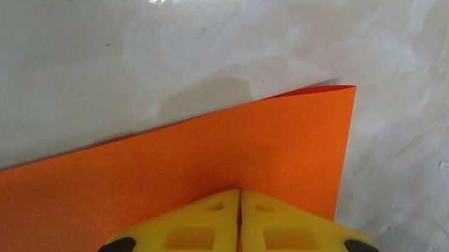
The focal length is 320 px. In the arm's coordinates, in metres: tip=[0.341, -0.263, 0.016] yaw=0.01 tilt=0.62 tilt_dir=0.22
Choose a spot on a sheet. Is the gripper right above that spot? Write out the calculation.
Sheet: pixel (185, 152)
Where the gripper would land: (238, 204)
Offset right in the picture ≈ -0.016 m
Offset up in the picture ≈ 0.023 m
Picture right, in the arm's axes = (cos(yaw), sin(yaw)) = (cos(0.01), sin(0.01)) = (1.000, 0.010)
Picture up, in the arm's axes = (-sin(yaw), cos(yaw)) = (-0.010, 1.000)
Move = offset right * picture right + offset up * picture up = -0.016 * (1.000, 0.010) + 0.023 * (-0.010, 1.000) = (-0.016, 0.023) m
Target = tip + move = (0.341, -0.263) + (-0.016, 0.023) = (0.325, -0.240) m
Length of the move = sqrt((-0.016)^2 + 0.023^2) = 0.028 m
Lined up (within 0.02 m)? 0.028 >= 0.02, so no
